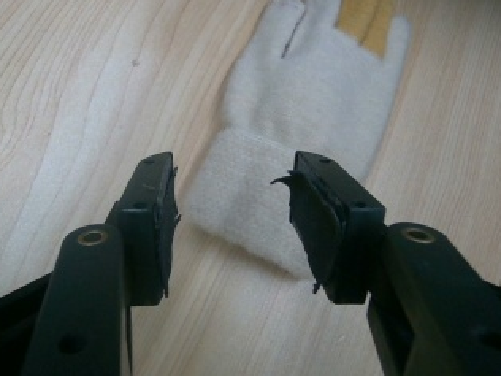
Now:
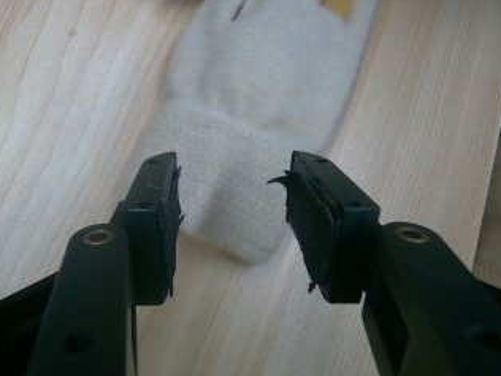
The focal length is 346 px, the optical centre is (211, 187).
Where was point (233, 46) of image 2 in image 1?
[286, 82]
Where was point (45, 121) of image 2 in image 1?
[111, 142]
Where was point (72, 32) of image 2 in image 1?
[135, 62]
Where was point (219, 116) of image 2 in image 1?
[273, 144]
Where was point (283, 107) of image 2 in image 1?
[329, 137]
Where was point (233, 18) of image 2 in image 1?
[282, 55]
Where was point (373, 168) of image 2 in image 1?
[406, 195]
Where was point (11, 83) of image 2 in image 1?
[81, 107]
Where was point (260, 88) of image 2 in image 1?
[310, 120]
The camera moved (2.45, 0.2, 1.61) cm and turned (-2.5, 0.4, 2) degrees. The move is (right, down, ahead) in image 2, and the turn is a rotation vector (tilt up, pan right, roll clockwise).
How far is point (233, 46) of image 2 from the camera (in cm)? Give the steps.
In image 1: (286, 82)
Lens distortion: small
With the camera's turn undone = (286, 82) rotated by (2.5, -0.4, -2) degrees = (281, 63)
Parallax in x = 281 - 233 = 48 px
Pixels from centre = 281 - 211 = 70 px
Depth = (focal length × move right - pixels from centre × move ahead) / parallax = (346 × 2.45 - 70 × 1.61) / 48 = (847.7 - 112.7) / 48 = 735 / 48 = 15.3 cm
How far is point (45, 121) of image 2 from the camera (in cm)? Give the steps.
In image 1: (111, 142)
Lens distortion: small
With the camera's turn undone = (111, 142) rotated by (2.5, -0.4, -2) degrees = (106, 130)
Parallax in x = 106 - 45 = 61 px
Pixels from centre = 106 - 211 = -105 px
Depth = (focal length × move right - pixels from centre × move ahead) / parallax = (346 × 2.45 - (-105) × 1.61) / 61 = (847.7 - (-169.05)) / 61 = 1016.75 / 61 = 16.7 cm
